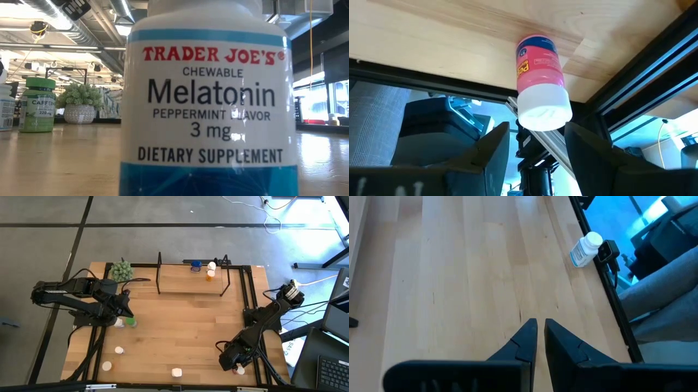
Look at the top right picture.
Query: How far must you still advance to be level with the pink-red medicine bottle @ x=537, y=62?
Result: Approx. 0.045m.
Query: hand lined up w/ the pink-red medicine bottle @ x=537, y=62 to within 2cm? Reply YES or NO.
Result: NO.
